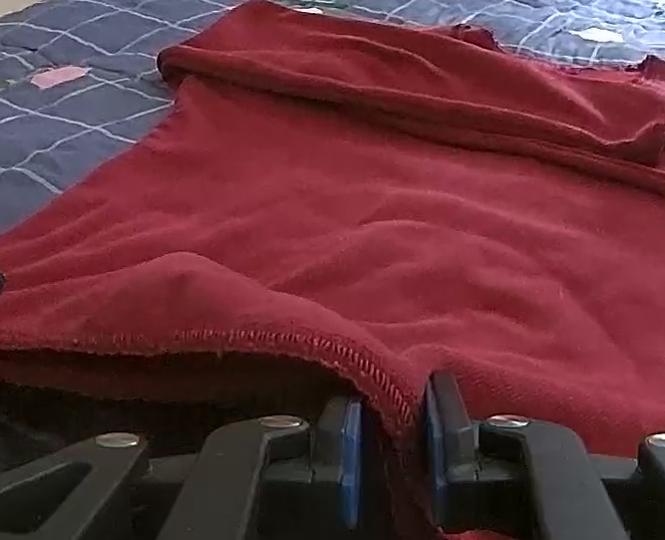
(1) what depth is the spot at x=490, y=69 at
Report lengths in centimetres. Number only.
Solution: 49.9
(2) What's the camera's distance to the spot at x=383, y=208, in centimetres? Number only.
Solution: 37.4
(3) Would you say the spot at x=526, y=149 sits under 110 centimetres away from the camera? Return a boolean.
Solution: true
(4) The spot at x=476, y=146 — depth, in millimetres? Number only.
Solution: 441
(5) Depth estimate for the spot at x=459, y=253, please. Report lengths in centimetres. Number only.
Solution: 33.3
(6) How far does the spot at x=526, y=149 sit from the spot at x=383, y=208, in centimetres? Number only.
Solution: 11.0
